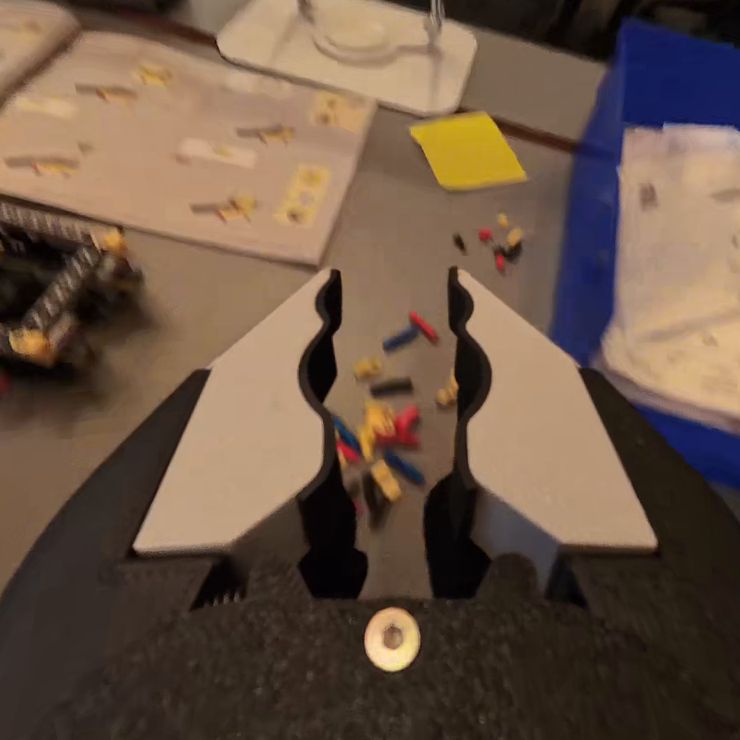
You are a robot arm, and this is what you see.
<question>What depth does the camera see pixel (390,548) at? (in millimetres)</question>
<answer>231 mm.</answer>
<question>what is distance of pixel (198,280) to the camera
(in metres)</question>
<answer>0.29 m.</answer>
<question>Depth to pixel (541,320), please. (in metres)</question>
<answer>0.30 m.</answer>
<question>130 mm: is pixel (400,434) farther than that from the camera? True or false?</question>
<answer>True.</answer>
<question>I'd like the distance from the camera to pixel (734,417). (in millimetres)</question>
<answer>220 mm.</answer>
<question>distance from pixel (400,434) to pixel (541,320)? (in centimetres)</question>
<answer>13 cm.</answer>
